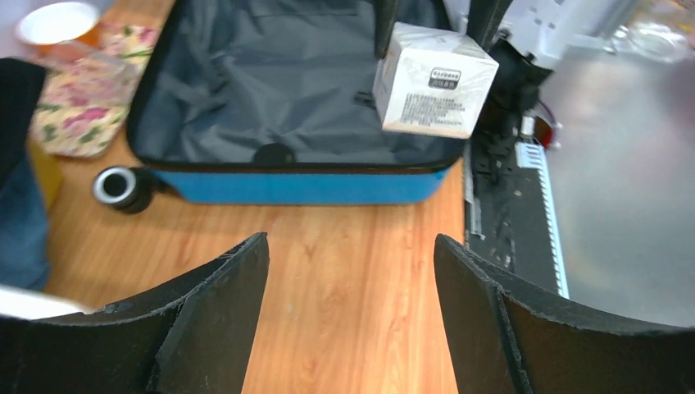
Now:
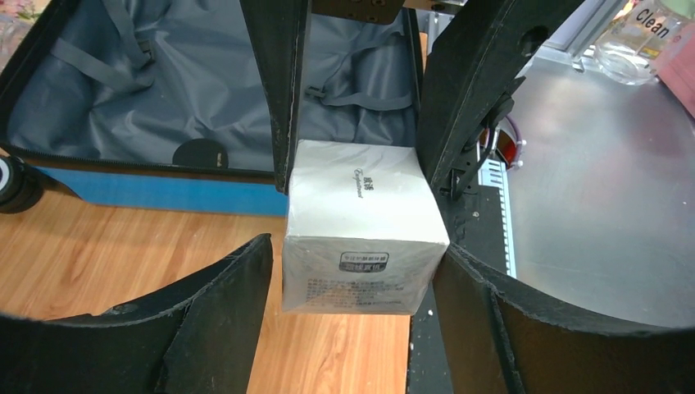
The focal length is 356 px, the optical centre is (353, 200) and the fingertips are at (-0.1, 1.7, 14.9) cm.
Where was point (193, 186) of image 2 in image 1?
[269, 182]
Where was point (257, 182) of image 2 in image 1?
[320, 172]
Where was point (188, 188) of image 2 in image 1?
[265, 184]
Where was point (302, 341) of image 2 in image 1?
[373, 308]
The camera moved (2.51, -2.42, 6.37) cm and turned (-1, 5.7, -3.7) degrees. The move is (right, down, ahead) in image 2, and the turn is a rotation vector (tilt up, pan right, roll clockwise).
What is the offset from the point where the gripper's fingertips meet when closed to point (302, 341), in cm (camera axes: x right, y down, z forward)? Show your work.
In image 1: (373, 308)
Lens distortion: small
Without the rotation = (373, 308) rotated by (1, -5.7, 3.7) degrees = (331, 301)
Disparity in y = 301 − 341 = -40 px
Pixels from centre = 301 − 200 = 101 px
Depth = (focal length × move down − pixels from centre × move ahead) ÷ disparity = (356 × (-2.42) − 101 × 6.37) ÷ (-40) = (-861.52 − 643.37) ÷ (-40) = -1504.89 ÷ (-40) = 37.6 cm
Right of the camera ≈ -5.4 cm
Down from the camera ≈ 15.0 cm
Offset = (right, down, depth) − fingertips = (-5.4, 15.0, 37.6) − (-0.1, 1.7, 14.9) = (-5.3, 13.3, 22.7) cm
Between the fingers? no
